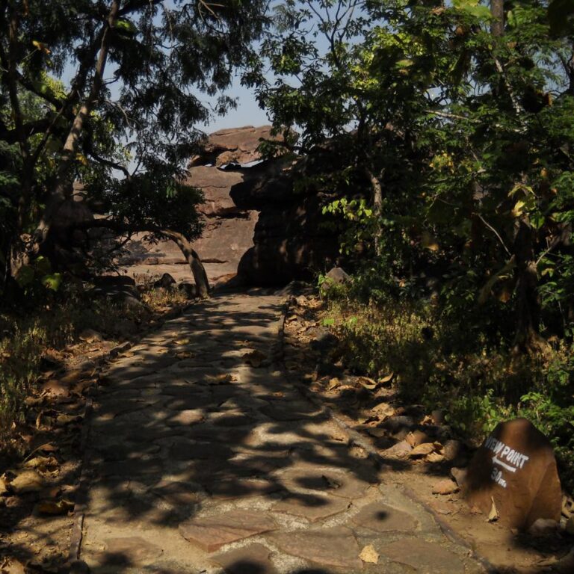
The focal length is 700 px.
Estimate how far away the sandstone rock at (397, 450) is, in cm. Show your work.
Endpoints: (385, 456), (409, 442)
True span ≈ 22.7 cm
Span in pixels = √((409 - 385)² + (456 - 442)²) = 28 px
Distance from the camera = focal length × true span / span in pixels = 700 × 22.7 / 28 = 567.5 cm
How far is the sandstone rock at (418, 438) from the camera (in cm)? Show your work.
Endpoints: (406, 441), (426, 434)
True span ≈ 18.3 cm
Span in pixels = √((426 - 406)² + (441 - 434)²) = 21 px
Distance from the camera = focal length × true span / span in pixels = 700 × 18.3 / 21 = 610.0 cm
